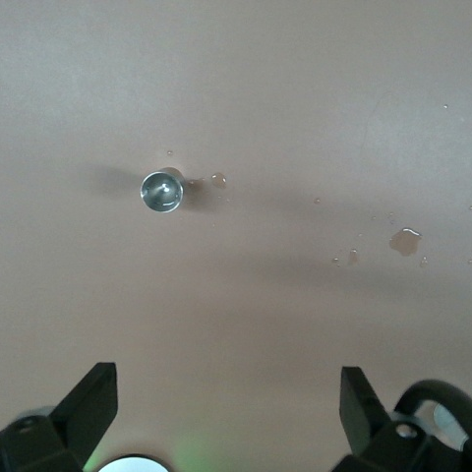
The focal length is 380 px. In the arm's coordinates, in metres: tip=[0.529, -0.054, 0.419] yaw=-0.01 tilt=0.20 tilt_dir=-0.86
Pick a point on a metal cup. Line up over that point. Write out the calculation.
Metal cup: at (163, 186)
Spot straight below the gripper: (207, 215)
Gap right in the image ≈ -0.052 m
Gap up in the image ≈ 0.056 m
Image right, in the arm's axes = (cos(yaw), sin(yaw)) = (cos(-0.01), sin(-0.01)) = (1.000, -0.010)
Image up, in the arm's axes = (-sin(yaw), cos(yaw)) = (0.010, 1.000)
Move = gap right × image right + gap up × image up = -0.052 × (1.000, -0.010) + 0.056 × (0.010, 1.000) = (-0.051, 0.057) m
Target = tip + move = (0.529, -0.054) + (-0.051, 0.057) = (0.478, 0.003) m
Length of the move = √((-0.051)² + 0.057²) = 0.076 m
Lined up to begin with (within 0.02 m)? 0.076 ≥ 0.02, so no
